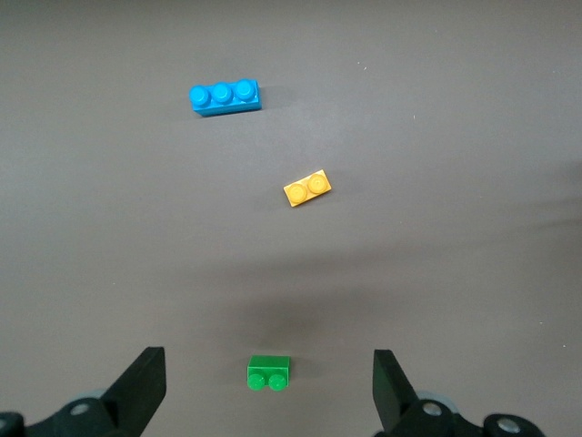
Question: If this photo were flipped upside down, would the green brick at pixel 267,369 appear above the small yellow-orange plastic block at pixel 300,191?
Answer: yes

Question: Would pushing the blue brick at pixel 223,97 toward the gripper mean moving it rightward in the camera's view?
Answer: yes

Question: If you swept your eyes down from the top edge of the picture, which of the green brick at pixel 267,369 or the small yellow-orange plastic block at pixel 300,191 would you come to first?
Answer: the small yellow-orange plastic block

